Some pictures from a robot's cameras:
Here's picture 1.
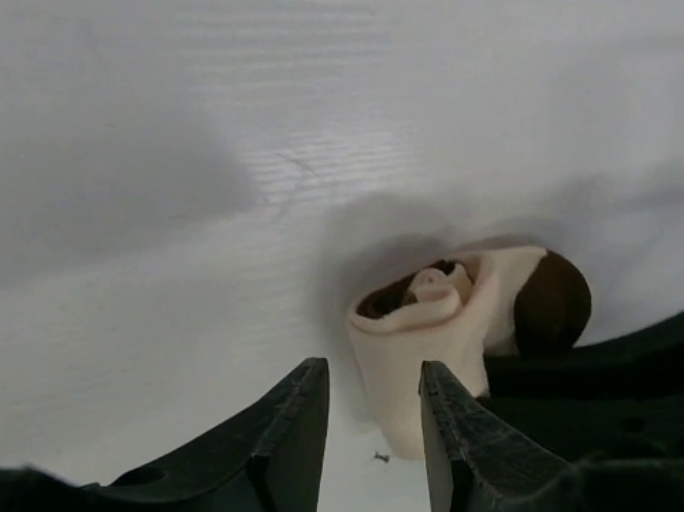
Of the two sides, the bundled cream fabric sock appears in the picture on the right.
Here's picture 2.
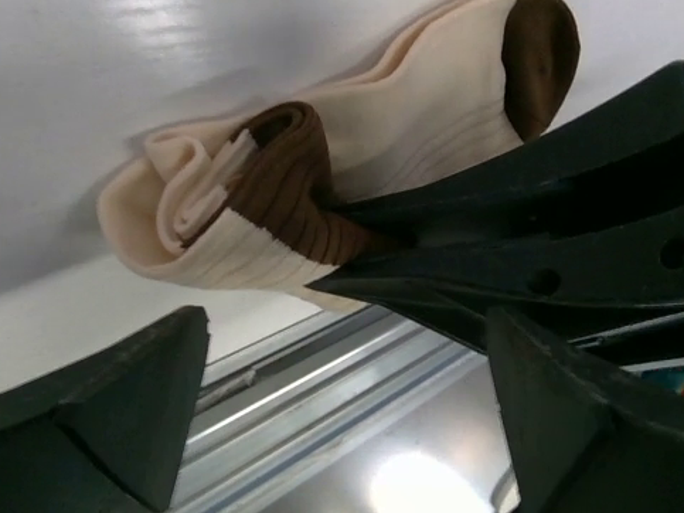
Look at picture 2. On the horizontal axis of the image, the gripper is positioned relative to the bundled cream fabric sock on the right.
